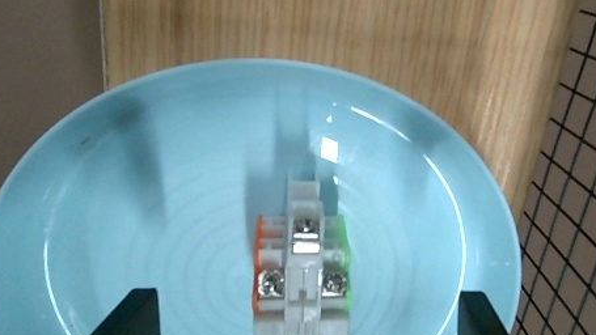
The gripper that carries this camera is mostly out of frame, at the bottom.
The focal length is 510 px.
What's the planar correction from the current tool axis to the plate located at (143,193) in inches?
Just 2 inches left and 2 inches up.
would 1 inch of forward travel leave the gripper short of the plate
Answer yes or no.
no
